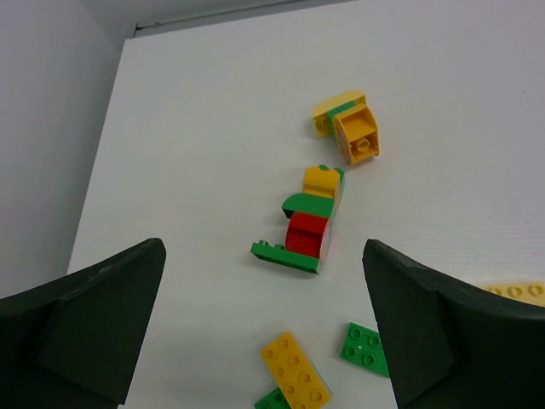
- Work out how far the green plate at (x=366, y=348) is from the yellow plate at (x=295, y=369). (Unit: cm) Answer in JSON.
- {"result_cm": 6.3}
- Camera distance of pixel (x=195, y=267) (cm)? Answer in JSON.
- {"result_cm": 36.2}
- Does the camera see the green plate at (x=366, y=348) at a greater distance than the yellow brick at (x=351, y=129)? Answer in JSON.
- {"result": false}
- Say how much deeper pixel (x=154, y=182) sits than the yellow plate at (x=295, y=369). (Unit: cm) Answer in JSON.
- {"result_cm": 13.6}
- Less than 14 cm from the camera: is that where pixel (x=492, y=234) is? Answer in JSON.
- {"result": false}
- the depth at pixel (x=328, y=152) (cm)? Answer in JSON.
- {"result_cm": 38.2}
